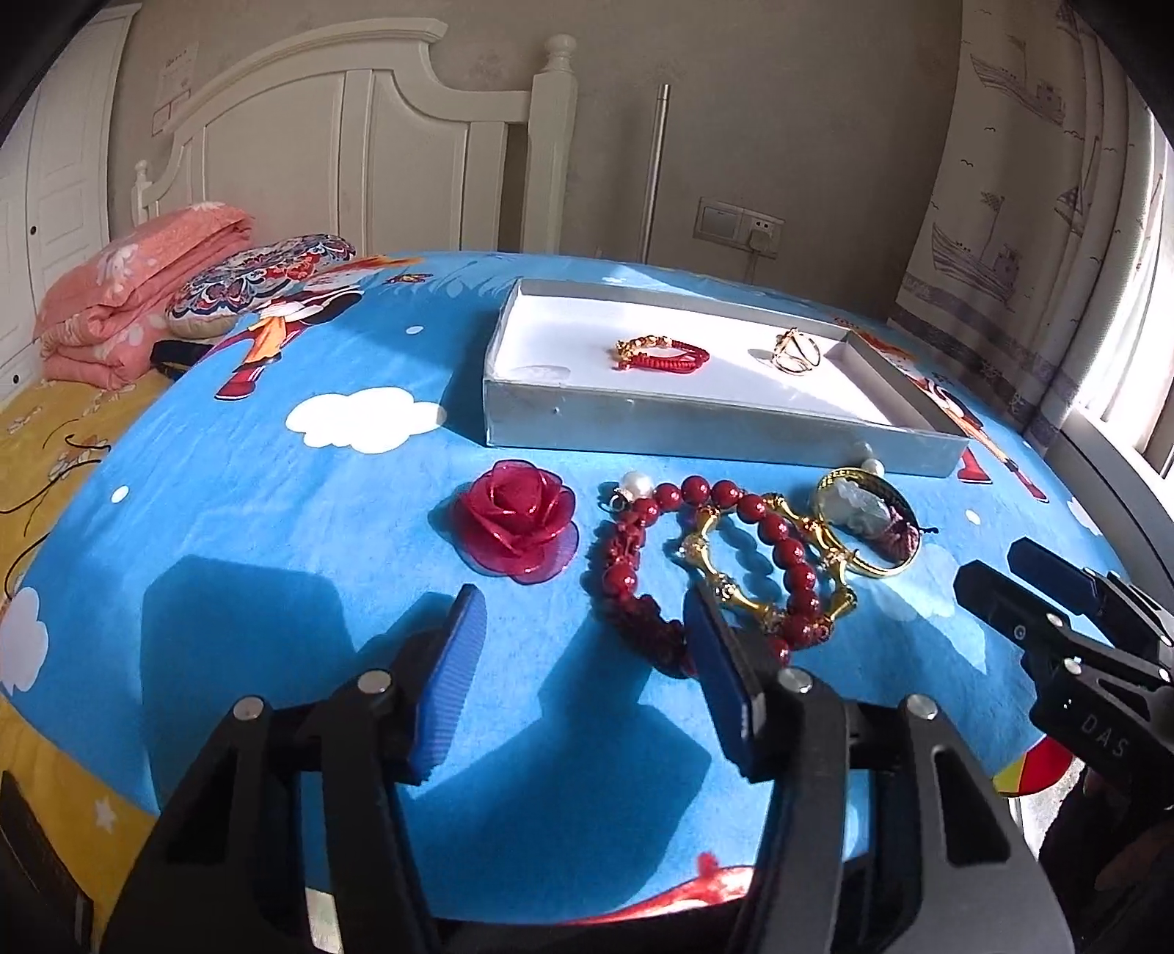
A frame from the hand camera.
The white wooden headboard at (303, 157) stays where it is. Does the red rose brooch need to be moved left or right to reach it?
left
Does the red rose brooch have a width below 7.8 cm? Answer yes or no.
yes
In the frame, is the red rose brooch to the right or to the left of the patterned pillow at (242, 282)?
right
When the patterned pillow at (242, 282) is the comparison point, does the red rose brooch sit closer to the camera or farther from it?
closer
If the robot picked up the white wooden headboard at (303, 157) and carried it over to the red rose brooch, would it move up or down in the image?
down
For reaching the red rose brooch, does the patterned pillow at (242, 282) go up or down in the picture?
down
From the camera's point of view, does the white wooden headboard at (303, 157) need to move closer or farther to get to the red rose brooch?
closer
